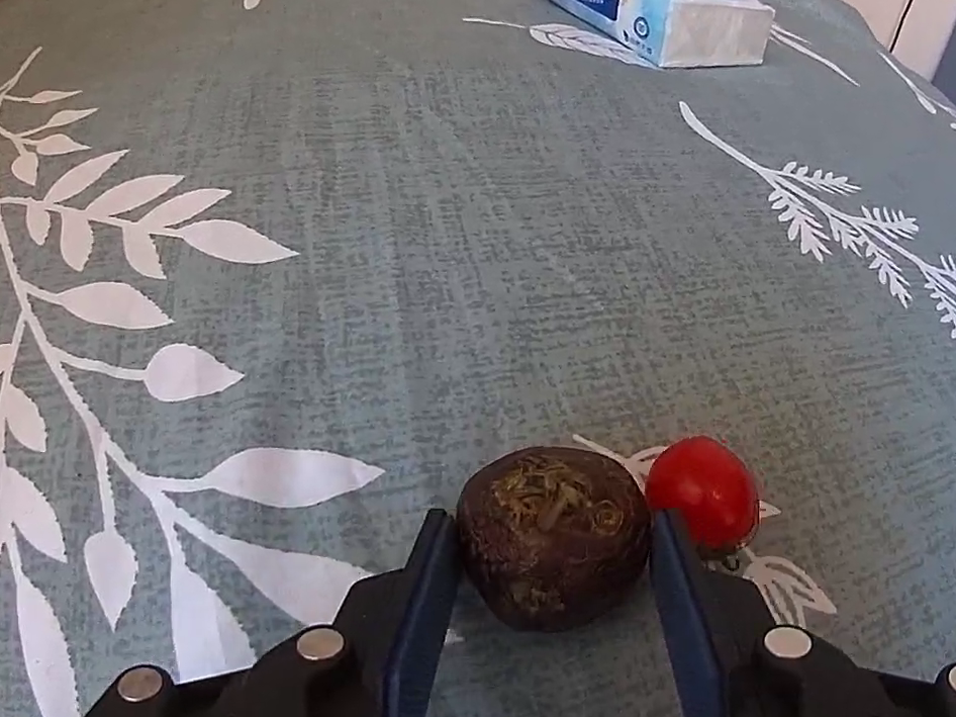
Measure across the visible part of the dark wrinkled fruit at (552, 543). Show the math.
True size ≈ 3.5 cm
Endpoints: (552, 447), (552, 629)
Size in the image = 629 - 447 = 182 px
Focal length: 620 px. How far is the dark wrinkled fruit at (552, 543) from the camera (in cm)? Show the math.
Depth = focal length × true size / size in the image = 620 × 3.5 / 182 = 11.9 cm
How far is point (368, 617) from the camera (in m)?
0.085
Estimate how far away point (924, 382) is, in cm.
19.0
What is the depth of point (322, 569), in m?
0.119
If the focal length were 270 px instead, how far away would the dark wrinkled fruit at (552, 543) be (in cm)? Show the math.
Depth = focal length × true size / size in the image = 270 × 3.5 / 182 = 5.2 cm
